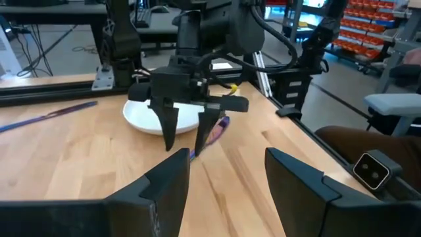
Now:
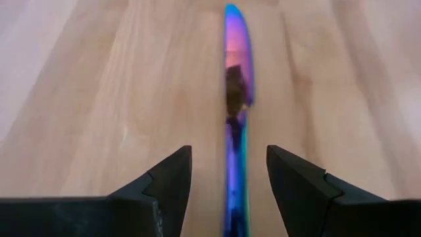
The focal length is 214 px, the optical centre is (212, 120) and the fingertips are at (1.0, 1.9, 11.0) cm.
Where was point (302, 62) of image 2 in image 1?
[218, 187]
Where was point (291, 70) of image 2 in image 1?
[214, 193]
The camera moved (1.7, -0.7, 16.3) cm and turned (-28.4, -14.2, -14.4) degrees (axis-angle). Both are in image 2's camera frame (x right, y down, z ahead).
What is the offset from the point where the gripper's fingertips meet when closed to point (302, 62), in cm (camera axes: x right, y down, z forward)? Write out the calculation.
Same point in image 1: (218, 187)
Lens distortion: small
With the camera's turn undone = (218, 187) rotated by (28.4, 14.2, 14.4) degrees = (268, 86)
Disparity in x = 268 − 302 = -34 px
Pixels from centre = 268 − 212 = 56 px
Depth = (focal length × move right − pixels from centre × move ahead) ÷ disparity = (214 × 1.7 − 56 × 16.3) ÷ (-34) = (363.8 − 912.8) ÷ (-34) = -549 ÷ (-34) = 16.1 cm
Right of the camera = (x − centre x) × depth ÷ focal length = (302 − 212) × 16.1 ÷ 214 = 6.8 cm
Down from the camera = (y − centre y) × depth ÷ focal length = (62 − 120) × 16.1 ÷ 214 = -4.4 cm
Offset = (right, down, depth) − fingertips = (6.8, -4.4, 16.1) − (1.0, 1.9, 11.0) = (5.8, -6.3, 5.1) cm
Between the fingers? no
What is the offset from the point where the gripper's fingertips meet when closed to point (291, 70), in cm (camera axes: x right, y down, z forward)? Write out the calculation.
Same point in image 1: (214, 193)
Lens distortion: small
With the camera's turn undone = (214, 193) rotated by (28.4, 14.2, 14.4) degrees = (263, 90)
Disparity in x = 263 − 291 = -28 px
Pixels from centre = 263 − 212 = 51 px
Depth = (focal length × move right − pixels from centre × move ahead) ÷ disparity = (214 × 1.7 − 51 × 16.3) ÷ (-28) = (363.8 − 831.3) ÷ (-28) = -467.5 ÷ (-28) = 16.7 cm
Right of the camera = (x − centre x) × depth ÷ focal length = (291 − 212) × 16.7 ÷ 214 = 6.2 cm
Down from the camera = (y − centre y) × depth ÷ focal length = (70 − 120) × 16.7 ÷ 214 = -3.9 cm
Offset = (right, down, depth) − fingertips = (6.2, -3.9, 16.7) − (1.0, 1.9, 11.0) = (5.2, -5.8, 5.7) cm
Between the fingers? no
